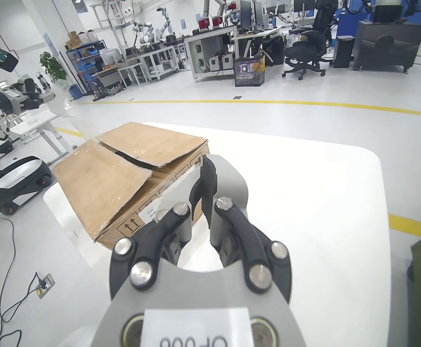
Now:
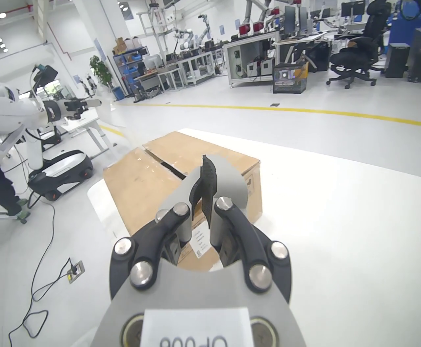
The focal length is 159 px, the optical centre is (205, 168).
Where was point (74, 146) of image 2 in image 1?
[28, 152]
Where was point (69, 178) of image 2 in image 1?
[25, 188]
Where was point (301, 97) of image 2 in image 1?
[260, 89]
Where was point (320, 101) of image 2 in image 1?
[278, 93]
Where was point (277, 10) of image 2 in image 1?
[234, 4]
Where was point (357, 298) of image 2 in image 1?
[300, 250]
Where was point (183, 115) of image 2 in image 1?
[149, 112]
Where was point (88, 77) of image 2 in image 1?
[40, 76]
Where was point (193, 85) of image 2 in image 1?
[157, 81]
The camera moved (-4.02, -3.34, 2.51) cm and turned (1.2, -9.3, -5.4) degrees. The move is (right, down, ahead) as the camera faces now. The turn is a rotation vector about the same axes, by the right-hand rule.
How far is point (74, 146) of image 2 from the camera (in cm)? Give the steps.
Match in image 1: (28, 152)
Lens distortion: too large to triangulate
Depth by eye ≈ 304.1 cm
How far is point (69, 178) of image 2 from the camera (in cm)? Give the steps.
Match in image 1: (25, 188)
Lens distortion: too large to triangulate
Depth by eye ≈ 177.2 cm
